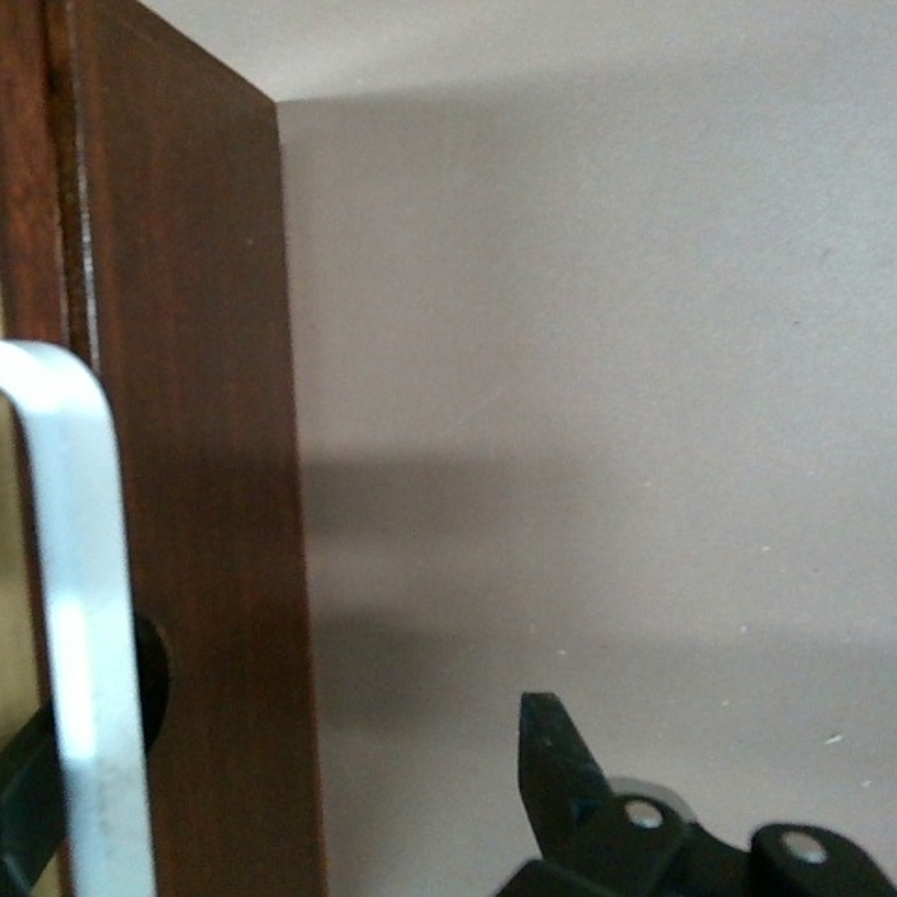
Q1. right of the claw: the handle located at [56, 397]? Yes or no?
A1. No.

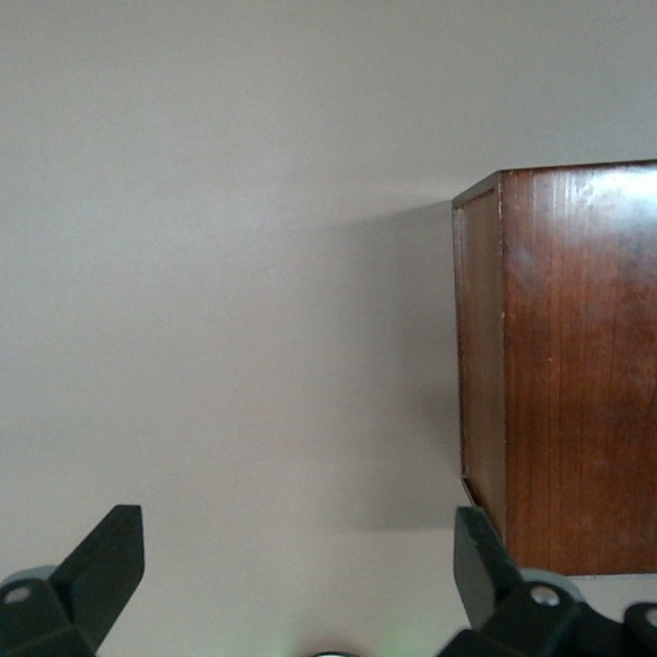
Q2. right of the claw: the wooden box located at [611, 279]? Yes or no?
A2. Yes.

